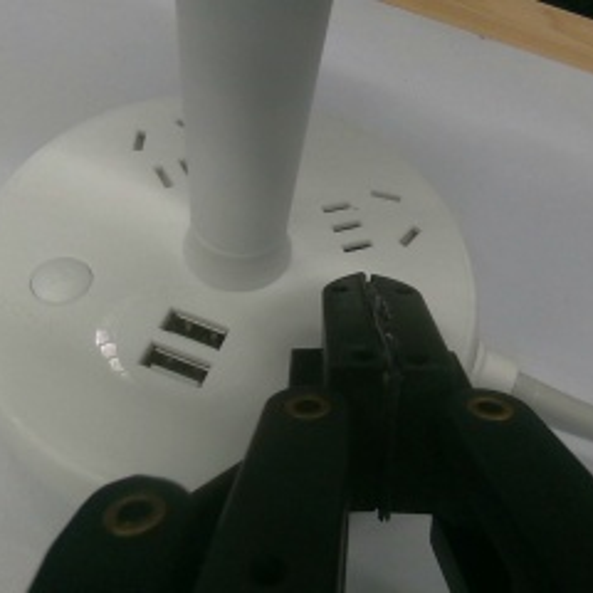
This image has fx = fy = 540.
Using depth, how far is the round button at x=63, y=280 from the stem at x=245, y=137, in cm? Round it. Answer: I'd say 6 cm.
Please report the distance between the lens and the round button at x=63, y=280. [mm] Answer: The round button at x=63, y=280 sits about 114 mm away.
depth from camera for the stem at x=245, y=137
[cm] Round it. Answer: 7 cm.
